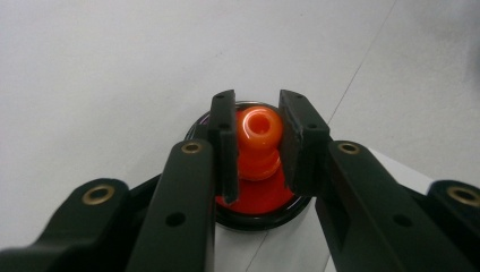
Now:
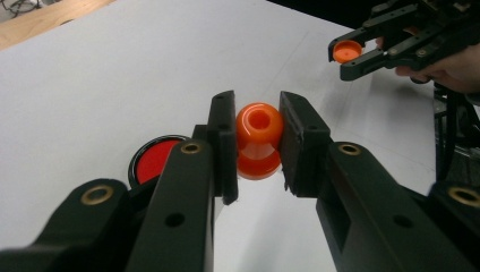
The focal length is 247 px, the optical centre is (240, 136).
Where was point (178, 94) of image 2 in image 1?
[244, 37]
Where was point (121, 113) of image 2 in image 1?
[162, 63]
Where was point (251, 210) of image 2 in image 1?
hidden
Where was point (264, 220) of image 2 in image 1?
hidden
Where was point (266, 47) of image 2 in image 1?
out of view
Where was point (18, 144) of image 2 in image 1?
[11, 105]
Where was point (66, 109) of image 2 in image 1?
[81, 54]
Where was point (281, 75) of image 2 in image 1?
[394, 13]
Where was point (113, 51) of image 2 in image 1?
out of view
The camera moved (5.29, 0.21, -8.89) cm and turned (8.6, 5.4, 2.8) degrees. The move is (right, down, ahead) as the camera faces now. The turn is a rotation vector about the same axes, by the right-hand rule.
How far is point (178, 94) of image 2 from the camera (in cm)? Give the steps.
Same point in image 1: (244, 37)
Lens distortion: small
Corrected for the turn = (244, 37) rotated by (-8.6, -5.4, -2.8) degrees = (217, 78)
Disparity in x = 217 - 178 = 39 px
Pixels from centre = 217 - 240 = -23 px
Depth = (focal length * move right - pixels from centre * move ahead) / disparity = (247 * 5.29 - (-23) * (-8.89)) / 39 = (1306.63 - 204.47) / 39 = 1102.16 / 39 = 28.3 cm
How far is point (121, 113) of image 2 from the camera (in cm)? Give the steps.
Same point in image 1: (162, 63)
Lens distortion: small
Corrected for the turn = (162, 63) rotated by (-8.6, -5.4, -2.8) degrees = (136, 104)
Disparity in x = 136 - 121 = 15 px
Pixels from centre = 136 - 240 = -104 px
Depth = (focal length * move right - pixels from centre * move ahead) / disparity = (247 * 5.29 - (-104) * (-8.89)) / 15 = (1306.63 - 924.56) / 15 = 382.07 / 15 = 25.5 cm
